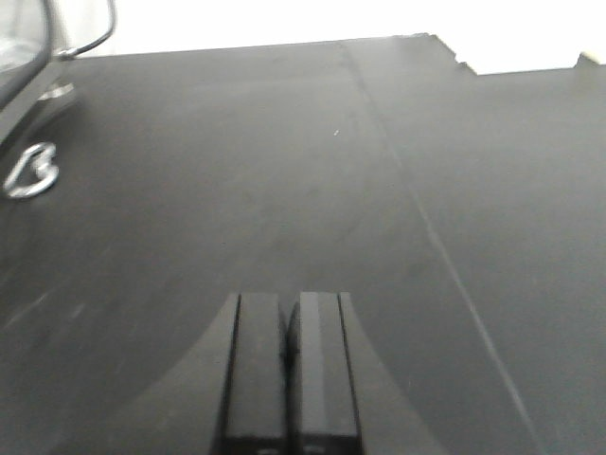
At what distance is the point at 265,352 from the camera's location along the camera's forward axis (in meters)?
0.092

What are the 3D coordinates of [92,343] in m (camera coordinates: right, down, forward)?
(-0.123, 0.085, 0.291)

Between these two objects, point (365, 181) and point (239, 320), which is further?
point (365, 181)

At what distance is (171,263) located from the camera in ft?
1.151

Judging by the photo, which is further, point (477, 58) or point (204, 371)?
point (477, 58)

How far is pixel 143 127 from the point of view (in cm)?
54.8

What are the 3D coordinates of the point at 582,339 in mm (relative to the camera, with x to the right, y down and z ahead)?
(172, 79, 279)

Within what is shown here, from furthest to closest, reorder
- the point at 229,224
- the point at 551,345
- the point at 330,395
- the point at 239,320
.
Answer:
1. the point at 229,224
2. the point at 551,345
3. the point at 239,320
4. the point at 330,395

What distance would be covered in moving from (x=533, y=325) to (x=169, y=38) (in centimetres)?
67.0

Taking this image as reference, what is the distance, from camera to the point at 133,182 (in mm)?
449

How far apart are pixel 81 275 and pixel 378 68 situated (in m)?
0.495

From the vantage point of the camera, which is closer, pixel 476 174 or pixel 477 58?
pixel 476 174

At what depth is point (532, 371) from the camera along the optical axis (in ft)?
0.864

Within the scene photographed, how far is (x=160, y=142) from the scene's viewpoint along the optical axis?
51.6 cm

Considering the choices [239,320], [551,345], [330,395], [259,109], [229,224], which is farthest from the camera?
[259,109]

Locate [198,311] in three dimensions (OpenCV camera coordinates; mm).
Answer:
(-62, 69, 309)

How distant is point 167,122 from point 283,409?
518 mm

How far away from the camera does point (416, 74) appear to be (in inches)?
25.27

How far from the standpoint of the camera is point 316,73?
0.667 meters

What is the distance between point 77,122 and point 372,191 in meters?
0.373

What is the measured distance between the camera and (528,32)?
0.595 meters

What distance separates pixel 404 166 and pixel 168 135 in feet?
0.870
